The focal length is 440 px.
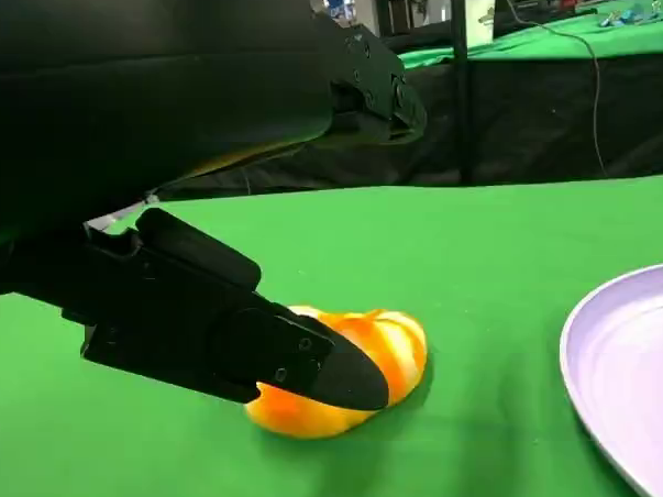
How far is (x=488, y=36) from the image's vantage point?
87.5cm

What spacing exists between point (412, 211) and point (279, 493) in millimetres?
323

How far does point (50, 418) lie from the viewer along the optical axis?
0.934ft

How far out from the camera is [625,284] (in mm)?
252

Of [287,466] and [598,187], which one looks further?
[598,187]

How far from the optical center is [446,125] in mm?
810

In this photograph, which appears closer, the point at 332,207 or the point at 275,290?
the point at 275,290

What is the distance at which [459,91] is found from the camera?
767mm

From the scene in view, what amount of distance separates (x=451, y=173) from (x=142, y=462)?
75.6cm

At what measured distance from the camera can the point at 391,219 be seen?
45.9 centimetres

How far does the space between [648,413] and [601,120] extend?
716 millimetres

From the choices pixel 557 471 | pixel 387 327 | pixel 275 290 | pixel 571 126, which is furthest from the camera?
pixel 571 126

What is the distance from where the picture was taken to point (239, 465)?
0.22 m

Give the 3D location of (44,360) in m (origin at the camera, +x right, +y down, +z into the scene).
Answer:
(-0.232, 0.091, 0.352)

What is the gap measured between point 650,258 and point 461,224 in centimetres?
15.4

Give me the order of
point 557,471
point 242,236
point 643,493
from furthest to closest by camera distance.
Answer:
point 242,236 → point 557,471 → point 643,493

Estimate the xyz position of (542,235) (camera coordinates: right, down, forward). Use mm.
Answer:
(178, -11, 359)

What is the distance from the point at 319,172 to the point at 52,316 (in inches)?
23.58

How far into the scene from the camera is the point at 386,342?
220 mm

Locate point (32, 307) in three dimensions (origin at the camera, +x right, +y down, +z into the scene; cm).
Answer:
(-31.2, 6.2, 45.4)

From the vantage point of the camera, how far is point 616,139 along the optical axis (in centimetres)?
75.7

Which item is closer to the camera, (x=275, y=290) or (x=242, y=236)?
(x=275, y=290)

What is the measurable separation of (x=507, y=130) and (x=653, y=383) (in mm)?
671
